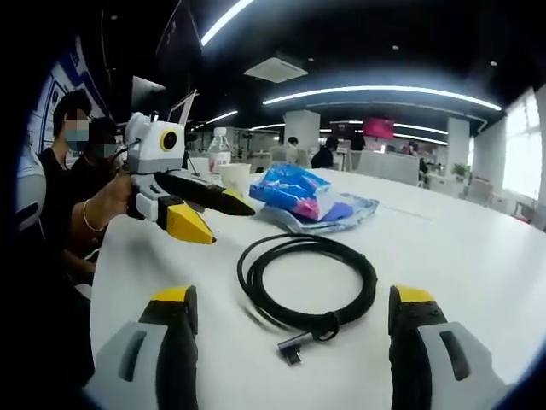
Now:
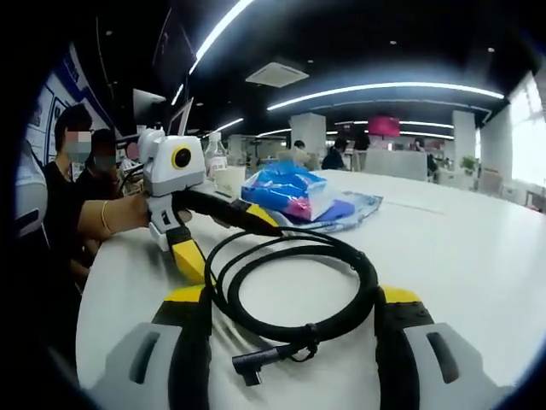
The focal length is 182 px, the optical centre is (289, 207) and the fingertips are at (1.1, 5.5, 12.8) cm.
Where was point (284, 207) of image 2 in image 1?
[292, 206]
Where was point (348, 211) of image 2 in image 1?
[347, 212]
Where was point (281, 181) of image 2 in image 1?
[287, 181]
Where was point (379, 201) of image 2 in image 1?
[375, 204]
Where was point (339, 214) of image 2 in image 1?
[340, 215]
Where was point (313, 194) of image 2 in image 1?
[320, 196]
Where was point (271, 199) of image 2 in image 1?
[280, 198]
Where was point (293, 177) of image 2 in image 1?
[299, 178]
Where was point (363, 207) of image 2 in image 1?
[361, 210]
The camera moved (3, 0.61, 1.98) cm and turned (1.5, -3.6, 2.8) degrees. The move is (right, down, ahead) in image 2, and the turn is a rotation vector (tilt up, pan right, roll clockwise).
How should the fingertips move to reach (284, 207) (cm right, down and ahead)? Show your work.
Same point in image 1: (292, 206)
Lens distortion: small
Corrected for the turn = (292, 206) rotated by (-1.5, 3.6, -2.8) degrees = (304, 210)
Disparity in x = 304 − 284 = 20 px
Pixels from centre = 304 − 289 = 15 px
Depth = (focal length × move right − pixels from centre × move ahead) ÷ disparity = (182 × 3 − 15 × 1.98) ÷ 20 = (546 − 29.7) ÷ 20 = 516.3 ÷ 20 = 25.8 cm
Right of the camera = (x − centre x) × depth ÷ focal length = (284 − 289) × 25.8 ÷ 182 = -0.7 cm
Down from the camera = (y − centre y) × depth ÷ focal length = (207 − 207) × 25.8 ÷ 182 = 0.0 cm
From the fingertips = (right, down, depth) − fingertips = (-0.7, 0.0, 25.8) − (1.1, 5.5, 12.8) = (-1.8, -5.5, 13.0) cm
Between the fingers? no
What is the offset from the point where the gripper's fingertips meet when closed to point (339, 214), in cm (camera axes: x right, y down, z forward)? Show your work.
Same point in image 1: (340, 215)
Lens distortion: small
Corrected for the turn = (340, 215) rotated by (-1.5, 3.6, -2.8) degrees = (353, 217)
Disparity in x = 353 − 339 = 14 px
Pixels from centre = 353 − 289 = 64 px
Depth = (focal length × move right − pixels from centre × move ahead) ÷ disparity = (182 × 3 − 64 × 1.98) ÷ 14 = (546 − 126.72) ÷ 14 = 419.28 ÷ 14 = 29.9 cm
Right of the camera ≈ 8.5 cm
Down from the camera ≈ 1.2 cm
From the fingertips = (right, down, depth) − fingertips = (8.5, 1.2, 29.9) − (1.1, 5.5, 12.8) = (7.4, -4.3, 17.1) cm
Between the fingers? no
